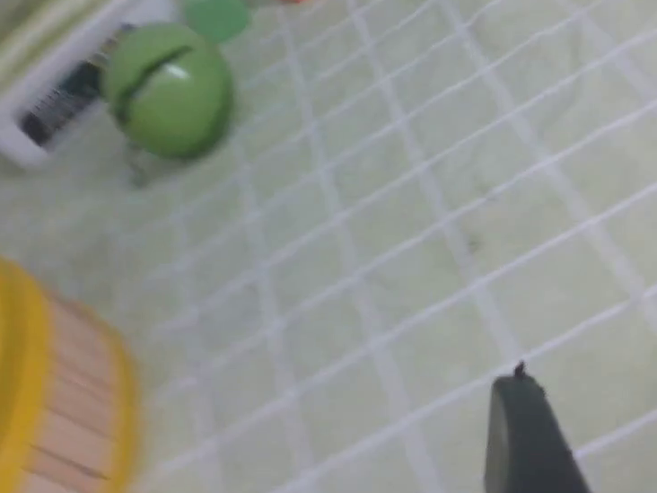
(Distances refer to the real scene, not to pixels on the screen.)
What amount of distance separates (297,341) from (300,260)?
0.05 metres

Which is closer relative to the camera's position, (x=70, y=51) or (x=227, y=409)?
(x=227, y=409)

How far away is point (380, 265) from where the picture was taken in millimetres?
350

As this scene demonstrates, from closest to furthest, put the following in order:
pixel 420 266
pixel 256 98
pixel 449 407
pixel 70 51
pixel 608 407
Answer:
1. pixel 608 407
2. pixel 449 407
3. pixel 420 266
4. pixel 256 98
5. pixel 70 51

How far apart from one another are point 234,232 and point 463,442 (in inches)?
7.63

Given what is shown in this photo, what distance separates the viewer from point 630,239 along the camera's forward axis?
283 mm

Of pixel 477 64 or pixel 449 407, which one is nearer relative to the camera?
pixel 449 407

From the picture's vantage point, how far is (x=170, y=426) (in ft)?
1.24

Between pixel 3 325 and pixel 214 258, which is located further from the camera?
pixel 214 258

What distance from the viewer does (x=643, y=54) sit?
13.16 inches

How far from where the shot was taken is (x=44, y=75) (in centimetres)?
58.9

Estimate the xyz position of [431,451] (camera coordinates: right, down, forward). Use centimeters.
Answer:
(3.5, 7.1, 28.3)

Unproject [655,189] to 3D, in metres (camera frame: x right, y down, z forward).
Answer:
(0.114, -0.020, 0.290)

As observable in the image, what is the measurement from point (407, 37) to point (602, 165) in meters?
0.17

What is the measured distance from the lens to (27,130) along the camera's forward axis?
2.003 feet

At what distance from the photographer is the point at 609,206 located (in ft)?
0.97

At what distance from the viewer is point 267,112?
478mm

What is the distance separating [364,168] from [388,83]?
0.06m

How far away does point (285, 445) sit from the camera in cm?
32.7

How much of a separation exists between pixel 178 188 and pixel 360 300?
18.9cm

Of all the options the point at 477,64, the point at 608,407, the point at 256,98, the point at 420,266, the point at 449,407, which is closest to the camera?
the point at 608,407

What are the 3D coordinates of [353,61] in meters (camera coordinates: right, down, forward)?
(0.014, -0.104, 0.457)

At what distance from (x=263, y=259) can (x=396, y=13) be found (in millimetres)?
166
